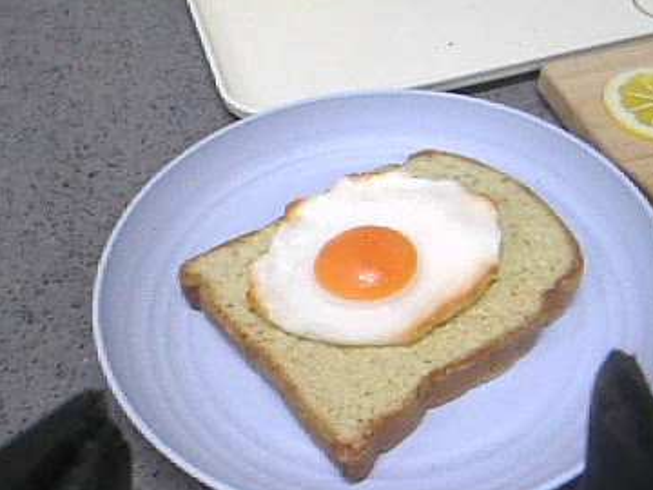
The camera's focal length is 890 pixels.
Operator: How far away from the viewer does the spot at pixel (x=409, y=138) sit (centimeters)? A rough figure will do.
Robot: 42 cm
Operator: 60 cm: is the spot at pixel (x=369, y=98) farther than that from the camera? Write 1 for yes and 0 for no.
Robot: 0
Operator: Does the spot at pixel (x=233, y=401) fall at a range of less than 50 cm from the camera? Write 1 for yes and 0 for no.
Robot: 1
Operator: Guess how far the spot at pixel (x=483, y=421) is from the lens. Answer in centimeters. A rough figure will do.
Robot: 32 cm
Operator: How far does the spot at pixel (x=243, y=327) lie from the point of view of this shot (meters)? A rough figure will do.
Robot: 0.34 m
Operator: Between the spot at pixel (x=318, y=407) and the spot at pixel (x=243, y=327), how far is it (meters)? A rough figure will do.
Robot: 0.05 m
